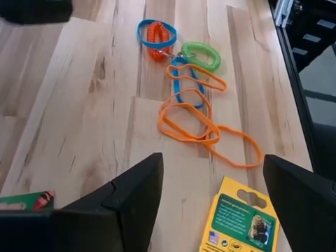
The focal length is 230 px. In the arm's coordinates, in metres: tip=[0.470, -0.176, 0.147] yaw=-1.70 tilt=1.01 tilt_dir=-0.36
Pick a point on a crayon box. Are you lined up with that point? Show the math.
Crayon box: at (239, 223)
Spot straight below the gripper: (159, 222)
Gap right in the image ≈ 0.071 m
Gap up in the image ≈ 0.002 m
Image right, in the arm's axes = (cos(yaw), sin(yaw)) = (cos(-1.70), sin(-1.70)) = (-0.129, -0.992)
Image up, in the arm's axes = (-sin(yaw), cos(yaw)) = (0.992, -0.129)
Move = gap right × image right + gap up × image up = 0.071 × (-0.129, -0.992) + 0.002 × (0.992, -0.129) = (-0.007, -0.071) m
Target = tip + move = (0.470, -0.176) + (-0.007, -0.071) = (0.463, -0.247) m
Distance to move = √((-0.007)² + (-0.071)²) = 0.071 m
Lined up (within 0.02 m)? 0.071 ≥ 0.02, so no
